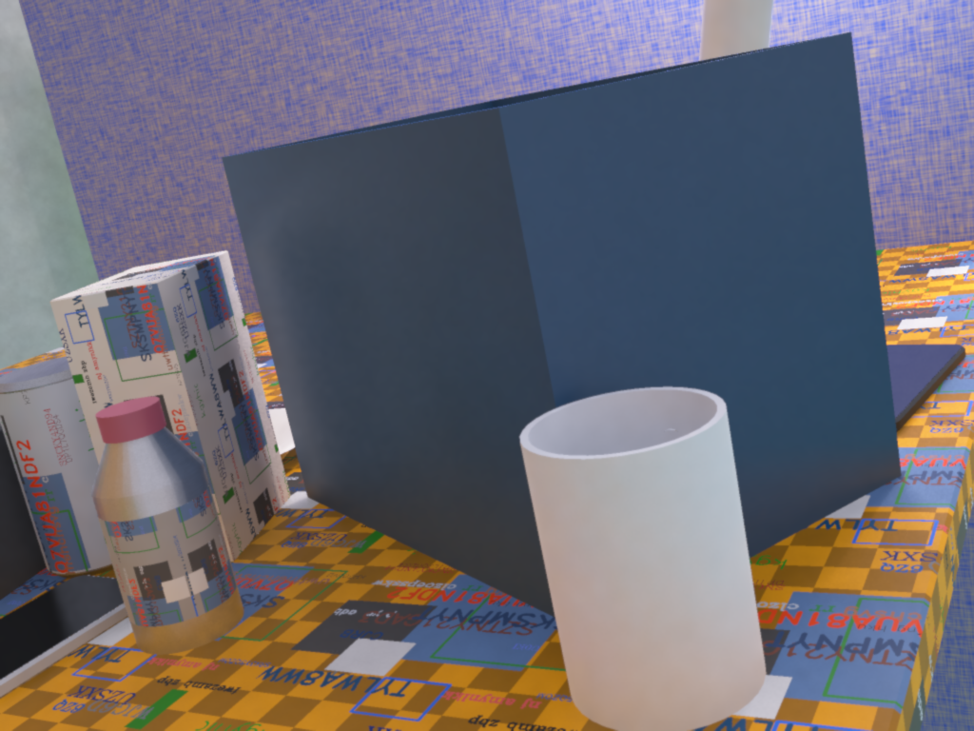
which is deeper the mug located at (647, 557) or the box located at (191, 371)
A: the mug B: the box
B: the box
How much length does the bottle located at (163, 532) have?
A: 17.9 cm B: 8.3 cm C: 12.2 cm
C: 12.2 cm
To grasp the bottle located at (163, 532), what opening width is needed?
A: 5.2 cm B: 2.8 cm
A: 5.2 cm
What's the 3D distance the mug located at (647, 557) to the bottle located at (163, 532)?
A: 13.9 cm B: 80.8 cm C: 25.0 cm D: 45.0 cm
C: 25.0 cm
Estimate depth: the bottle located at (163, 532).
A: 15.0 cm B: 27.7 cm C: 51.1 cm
C: 51.1 cm
